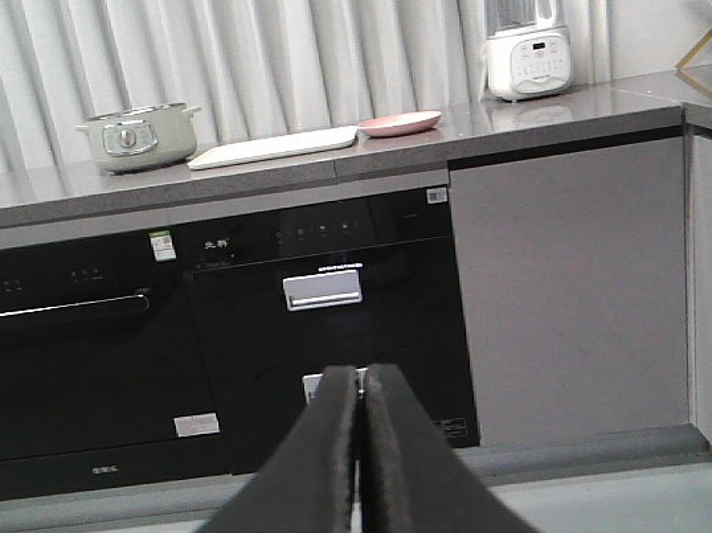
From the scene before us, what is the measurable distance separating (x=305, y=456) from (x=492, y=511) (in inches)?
0.97

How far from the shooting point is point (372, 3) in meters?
1.83

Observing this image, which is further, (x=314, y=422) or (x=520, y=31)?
(x=520, y=31)

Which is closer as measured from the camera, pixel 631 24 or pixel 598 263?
pixel 598 263

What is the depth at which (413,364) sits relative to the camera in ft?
4.87

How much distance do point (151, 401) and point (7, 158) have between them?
104.3 centimetres

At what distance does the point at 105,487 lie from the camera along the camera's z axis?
1623 millimetres

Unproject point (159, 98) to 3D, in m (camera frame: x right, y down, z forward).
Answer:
(-0.586, -0.503, 1.960)

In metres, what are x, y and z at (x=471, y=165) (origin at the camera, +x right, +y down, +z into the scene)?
(0.235, -0.204, 1.322)

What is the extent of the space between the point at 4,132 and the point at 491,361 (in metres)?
1.62

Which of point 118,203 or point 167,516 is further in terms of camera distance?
point 167,516

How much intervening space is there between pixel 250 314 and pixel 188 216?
0.834 feet

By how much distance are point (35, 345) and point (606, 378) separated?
4.202 feet

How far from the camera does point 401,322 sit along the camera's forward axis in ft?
4.76

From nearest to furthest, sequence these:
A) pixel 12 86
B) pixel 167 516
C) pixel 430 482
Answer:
pixel 430 482
pixel 167 516
pixel 12 86

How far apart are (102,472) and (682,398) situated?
136.2 centimetres

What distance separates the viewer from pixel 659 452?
1545 mm

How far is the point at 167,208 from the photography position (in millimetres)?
1380

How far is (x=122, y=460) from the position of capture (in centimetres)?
159.4

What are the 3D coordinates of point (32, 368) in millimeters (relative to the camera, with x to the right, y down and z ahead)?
(-732, 231, 1508)

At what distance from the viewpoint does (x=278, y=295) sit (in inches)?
56.70

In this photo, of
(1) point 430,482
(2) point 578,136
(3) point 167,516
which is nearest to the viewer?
(1) point 430,482

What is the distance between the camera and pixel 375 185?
1347 millimetres
